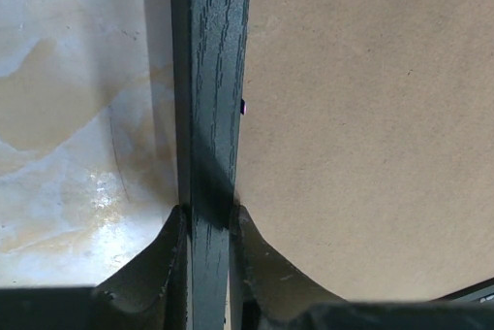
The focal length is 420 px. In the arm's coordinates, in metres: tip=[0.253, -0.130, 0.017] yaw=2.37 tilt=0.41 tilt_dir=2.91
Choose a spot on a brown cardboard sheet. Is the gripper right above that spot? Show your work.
Brown cardboard sheet: at (428, 142)
Going straight down, the gripper lands at: (211, 216)
Gap right in the picture ≈ 0.094 m
Gap up in the picture ≈ 0.009 m
Picture right, in the arm's axes = (cos(yaw), sin(yaw)) = (cos(2.37), sin(2.37)) = (-0.717, 0.697)
Picture up, in the arm's axes = (-sin(yaw), cos(yaw)) = (-0.697, -0.717)
Move = gap right × picture right + gap up × picture up = 0.094 × (-0.717, 0.697) + 0.009 × (-0.697, -0.717) = (-0.074, 0.059) m
Goal = tip + move = (0.253, -0.130) + (-0.074, 0.059) = (0.179, -0.071) m
Distance to move = √((-0.074)² + 0.059²) = 0.095 m
Lined up (within 0.02 m)? 0.095 ≥ 0.02, so no
